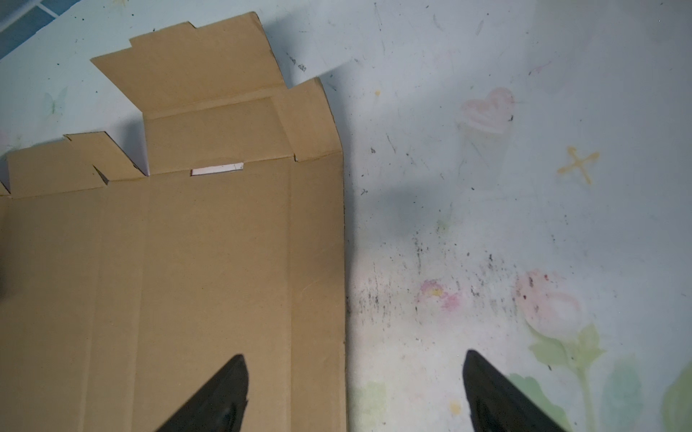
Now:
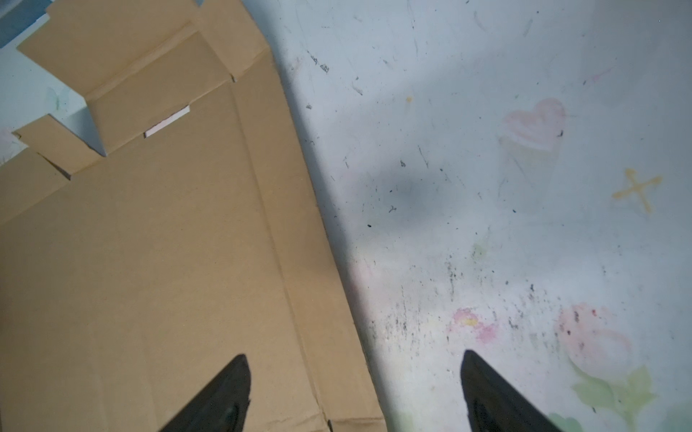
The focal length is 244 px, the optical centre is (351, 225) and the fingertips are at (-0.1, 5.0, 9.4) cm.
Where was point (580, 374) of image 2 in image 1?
[536, 335]
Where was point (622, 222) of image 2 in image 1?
[567, 194]
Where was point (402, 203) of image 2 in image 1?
[372, 186]
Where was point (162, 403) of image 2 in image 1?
[144, 394]
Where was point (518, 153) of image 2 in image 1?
[475, 136]
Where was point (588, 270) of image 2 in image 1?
[539, 238]
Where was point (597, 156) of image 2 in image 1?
[543, 137]
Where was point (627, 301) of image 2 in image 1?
[574, 265]
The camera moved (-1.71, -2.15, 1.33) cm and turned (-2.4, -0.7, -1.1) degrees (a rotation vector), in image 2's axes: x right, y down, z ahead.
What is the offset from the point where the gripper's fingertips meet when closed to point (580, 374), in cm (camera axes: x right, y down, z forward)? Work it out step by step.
Same point in image 1: (536, 335)
Lens distortion: small
With the camera's turn undone = (536, 335) rotated by (2.4, 0.7, 1.1) degrees = (535, 327)
Disparity in y = 327 - 374 = -47 px
Pixels from centre = 327 - 225 = 102 px
Depth = (focal length * move down - pixels from centre * move ahead) / disparity = (244 * (-2.15) - 102 * 1.33) / (-47) = (-524.6 - 135.66) / (-47) = -660.26 / (-47) = 14.0 cm
Right of the camera ≈ 13.1 cm
Down from the camera ≈ 8.0 cm
Offset = (right, down, depth) - fingertips = (13.1, 8.0, 14.0) - (-0.1, 5.0, 9.4) = (13.2, 3.0, 4.6) cm
Is that point where the fingertips would close? no
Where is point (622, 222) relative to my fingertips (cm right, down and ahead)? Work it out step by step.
Same point in image 1: (567, 194)
Lens distortion: small
With the camera's turn undone = (567, 194) rotated by (2.4, 0.7, 1.1) degrees = (574, 187)
Disparity in x = 574 - 622 = -48 px
Pixels from centre = 574 - 351 = 223 px
Depth = (focal length * move right - pixels from centre * move ahead) / disparity = (244 * (-1.71) - 223 * 1.33) / (-48) = (-417.24 - 296.59) / (-48) = -713.83 / (-48) = 14.9 cm
Right of the camera = (x - centre x) * depth / focal length = (622 - 351) * 14.9 / 244 = 16.5 cm
Down from the camera = (y - centre y) * depth / focal length = (222 - 225) * 14.9 / 244 = -0.2 cm
Offset = (right, down, depth) - fingertips = (16.5, -0.2, 14.9) - (-0.1, 5.0, 9.4) = (16.6, -5.2, 5.5) cm
Is that point where the fingertips would close? no
